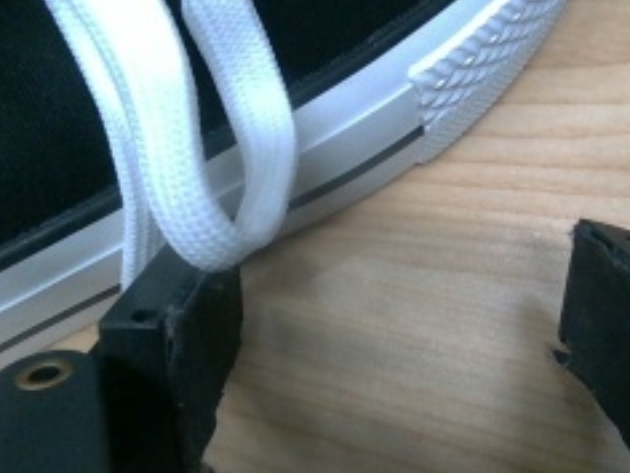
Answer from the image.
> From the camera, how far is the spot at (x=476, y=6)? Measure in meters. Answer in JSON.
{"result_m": 0.13}
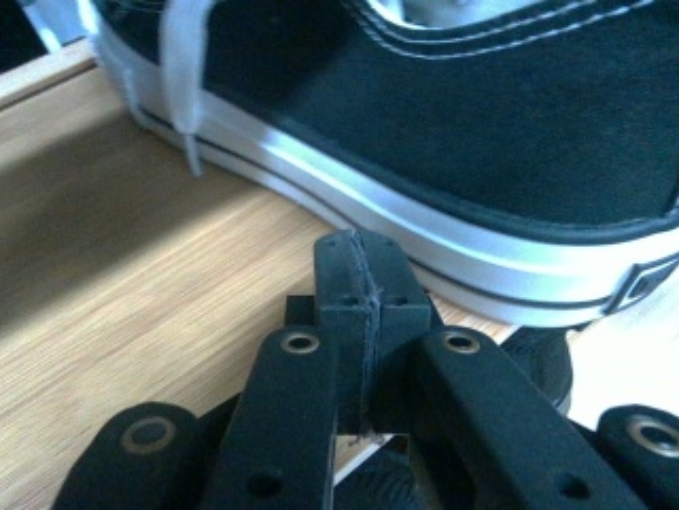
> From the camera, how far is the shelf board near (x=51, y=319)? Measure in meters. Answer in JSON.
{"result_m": 0.13}
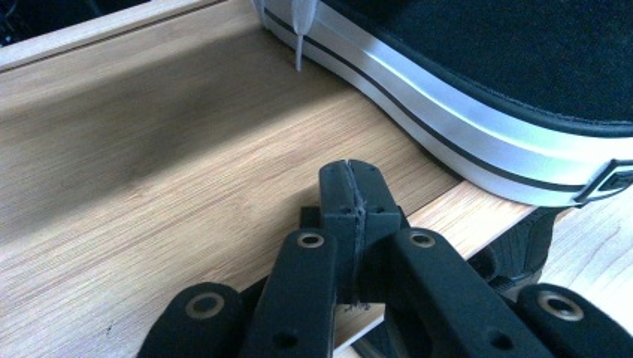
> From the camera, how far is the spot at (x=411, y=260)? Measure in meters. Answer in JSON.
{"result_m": 0.06}
